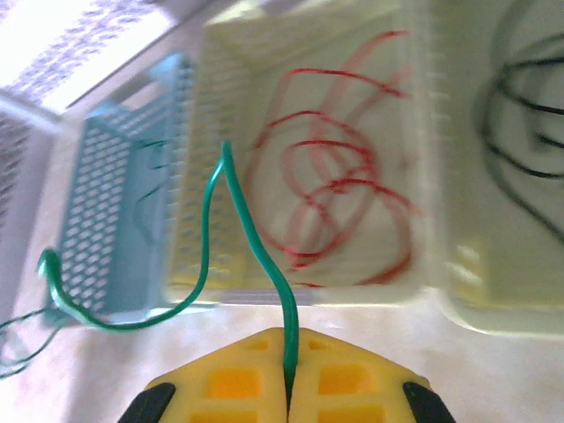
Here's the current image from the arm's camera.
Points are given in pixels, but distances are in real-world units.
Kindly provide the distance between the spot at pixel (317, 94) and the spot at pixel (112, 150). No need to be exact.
Close to 32 centimetres.

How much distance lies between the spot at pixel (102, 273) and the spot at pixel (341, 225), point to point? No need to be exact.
roughly 34 centimetres

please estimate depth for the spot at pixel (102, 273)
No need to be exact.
Roughly 46 centimetres from the viewpoint.

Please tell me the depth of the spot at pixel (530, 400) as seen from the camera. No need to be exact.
20 centimetres from the camera.

